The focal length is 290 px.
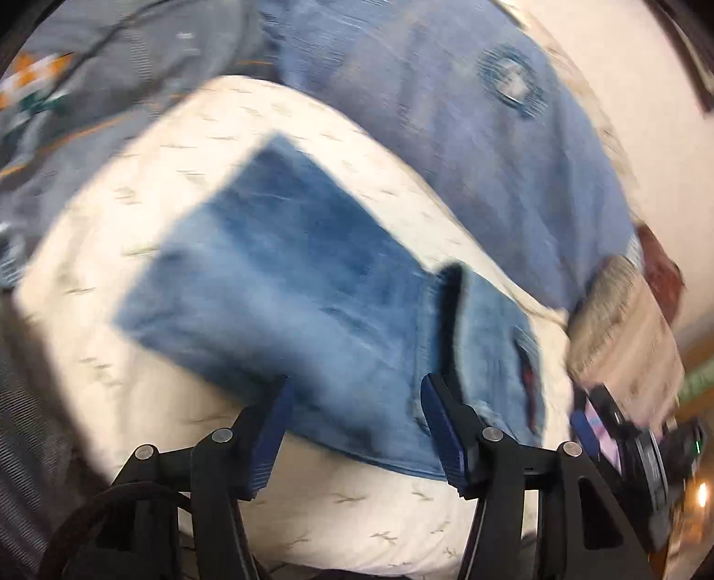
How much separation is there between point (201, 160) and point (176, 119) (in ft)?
0.30

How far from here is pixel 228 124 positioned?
275mm

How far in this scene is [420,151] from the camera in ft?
1.45

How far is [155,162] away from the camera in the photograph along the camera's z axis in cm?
19.9

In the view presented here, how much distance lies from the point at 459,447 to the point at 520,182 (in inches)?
21.40

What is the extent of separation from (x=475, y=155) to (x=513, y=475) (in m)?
0.52

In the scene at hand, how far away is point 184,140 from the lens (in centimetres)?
23.0

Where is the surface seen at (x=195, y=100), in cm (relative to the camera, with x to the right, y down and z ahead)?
(-20.6, -24.9, 26.6)

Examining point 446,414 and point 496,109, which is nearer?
point 446,414

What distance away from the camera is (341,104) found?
1.334ft

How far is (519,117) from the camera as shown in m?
0.40

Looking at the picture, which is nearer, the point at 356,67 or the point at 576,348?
the point at 356,67

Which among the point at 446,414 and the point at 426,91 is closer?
the point at 446,414

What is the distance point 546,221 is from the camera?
0.48 metres

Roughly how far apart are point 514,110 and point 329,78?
1.105 ft

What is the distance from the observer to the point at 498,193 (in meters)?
0.47

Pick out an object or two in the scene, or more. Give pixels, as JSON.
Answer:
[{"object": "folded blue denim pants", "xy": [305, 305]}, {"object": "bed", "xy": [352, 512]}]

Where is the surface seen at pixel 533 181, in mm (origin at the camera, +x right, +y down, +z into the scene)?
(342, -215, 453)
